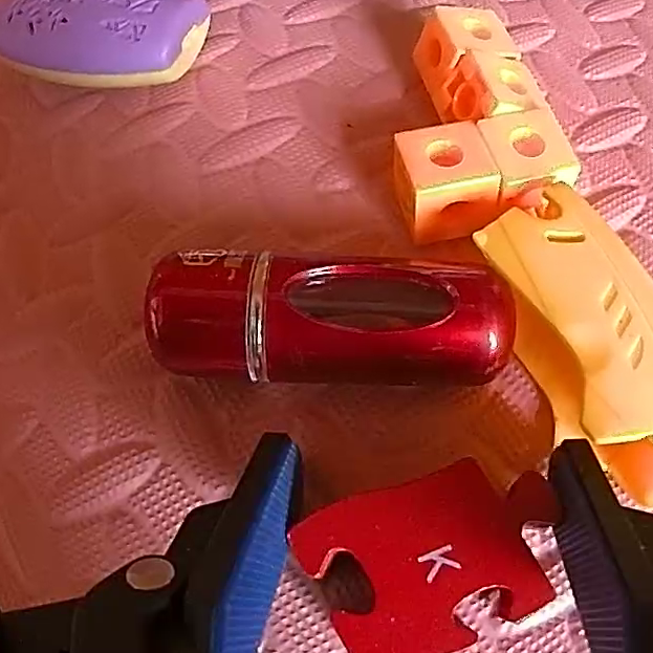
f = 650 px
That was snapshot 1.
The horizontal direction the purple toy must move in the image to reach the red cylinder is right.
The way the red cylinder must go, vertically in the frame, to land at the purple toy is up.
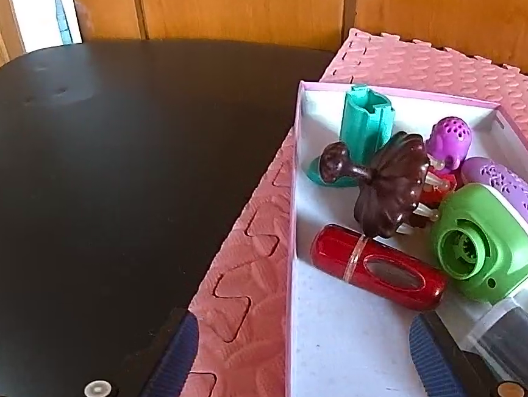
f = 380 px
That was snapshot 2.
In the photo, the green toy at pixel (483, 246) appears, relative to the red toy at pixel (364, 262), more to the right.
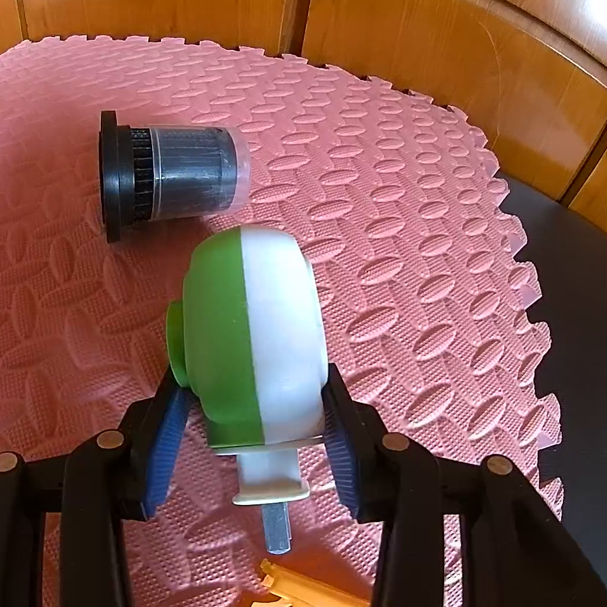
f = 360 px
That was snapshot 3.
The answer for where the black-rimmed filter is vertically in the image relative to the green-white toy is up.
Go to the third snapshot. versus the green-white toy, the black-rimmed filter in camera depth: farther
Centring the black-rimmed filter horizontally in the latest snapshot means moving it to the right.
